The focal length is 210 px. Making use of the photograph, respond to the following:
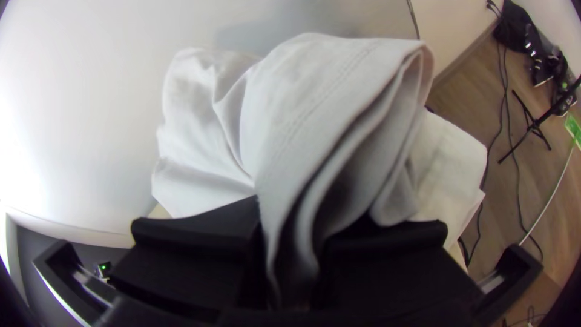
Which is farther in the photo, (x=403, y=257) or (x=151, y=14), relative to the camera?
(x=151, y=14)

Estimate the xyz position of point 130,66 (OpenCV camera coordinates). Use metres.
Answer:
(-0.331, -0.148, 0.315)

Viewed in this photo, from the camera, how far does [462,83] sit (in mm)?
773

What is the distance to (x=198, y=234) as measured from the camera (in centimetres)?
3.8

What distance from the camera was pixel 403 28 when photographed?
1.544 ft

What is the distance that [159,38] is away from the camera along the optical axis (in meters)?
0.31

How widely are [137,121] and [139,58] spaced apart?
0.19 m

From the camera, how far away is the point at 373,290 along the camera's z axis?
2.9 centimetres

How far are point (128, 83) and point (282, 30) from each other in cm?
36.1

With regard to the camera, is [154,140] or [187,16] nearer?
[187,16]

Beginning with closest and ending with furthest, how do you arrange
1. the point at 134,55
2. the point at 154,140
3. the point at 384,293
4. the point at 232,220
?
the point at 384,293 < the point at 232,220 < the point at 134,55 < the point at 154,140

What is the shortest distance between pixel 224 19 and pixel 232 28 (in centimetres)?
2.6

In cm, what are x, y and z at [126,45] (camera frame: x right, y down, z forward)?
(-31.7, -18.1, 27.6)

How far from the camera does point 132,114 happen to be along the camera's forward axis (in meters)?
0.40

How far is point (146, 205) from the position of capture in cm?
75.7

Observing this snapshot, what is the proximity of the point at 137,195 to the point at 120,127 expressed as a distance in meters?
0.43

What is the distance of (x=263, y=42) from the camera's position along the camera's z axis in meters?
0.41

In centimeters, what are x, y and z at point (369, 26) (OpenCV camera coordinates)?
(19.9, -28.6, 44.6)

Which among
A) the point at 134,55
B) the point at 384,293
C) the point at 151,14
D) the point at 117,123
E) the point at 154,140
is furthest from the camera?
the point at 154,140

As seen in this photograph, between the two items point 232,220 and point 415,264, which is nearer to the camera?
point 415,264

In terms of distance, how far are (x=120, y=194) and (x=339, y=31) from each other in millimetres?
967

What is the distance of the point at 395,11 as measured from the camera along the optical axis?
419mm

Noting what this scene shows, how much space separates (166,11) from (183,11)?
0.03m
